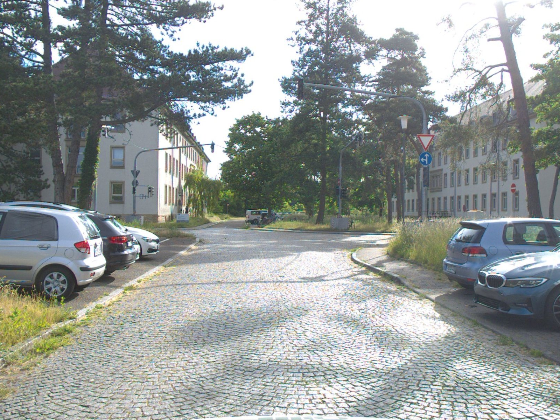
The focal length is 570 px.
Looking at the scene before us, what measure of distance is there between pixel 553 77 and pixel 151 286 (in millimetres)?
30415

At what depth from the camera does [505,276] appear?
27.8ft

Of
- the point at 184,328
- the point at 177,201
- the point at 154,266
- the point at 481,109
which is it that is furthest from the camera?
the point at 177,201

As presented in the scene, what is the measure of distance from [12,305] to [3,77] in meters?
21.8

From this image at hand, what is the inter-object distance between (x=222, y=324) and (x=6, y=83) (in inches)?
933

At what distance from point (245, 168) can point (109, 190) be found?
1546 centimetres

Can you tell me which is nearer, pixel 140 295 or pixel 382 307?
pixel 382 307

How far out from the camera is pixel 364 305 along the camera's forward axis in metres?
9.67

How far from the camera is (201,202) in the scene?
7807 centimetres

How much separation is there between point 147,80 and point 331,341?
828 inches

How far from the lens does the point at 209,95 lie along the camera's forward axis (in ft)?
100

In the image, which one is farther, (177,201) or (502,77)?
(177,201)

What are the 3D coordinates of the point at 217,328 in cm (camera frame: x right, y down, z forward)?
(-85, 153, 765)

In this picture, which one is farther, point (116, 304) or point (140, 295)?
point (140, 295)

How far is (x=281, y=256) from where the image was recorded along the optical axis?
798 inches

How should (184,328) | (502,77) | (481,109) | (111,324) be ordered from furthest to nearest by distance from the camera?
(481,109) → (502,77) → (111,324) → (184,328)

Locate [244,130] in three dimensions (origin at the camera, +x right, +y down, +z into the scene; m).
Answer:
(-4.23, -8.99, 67.05)

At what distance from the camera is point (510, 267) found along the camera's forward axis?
8.46 meters

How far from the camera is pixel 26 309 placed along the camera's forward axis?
25.8 feet

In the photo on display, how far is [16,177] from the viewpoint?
5316 cm

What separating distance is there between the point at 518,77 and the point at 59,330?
27368 millimetres

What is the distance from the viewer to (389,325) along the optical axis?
822cm

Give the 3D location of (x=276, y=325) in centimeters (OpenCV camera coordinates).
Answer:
(-5, 151, 779)
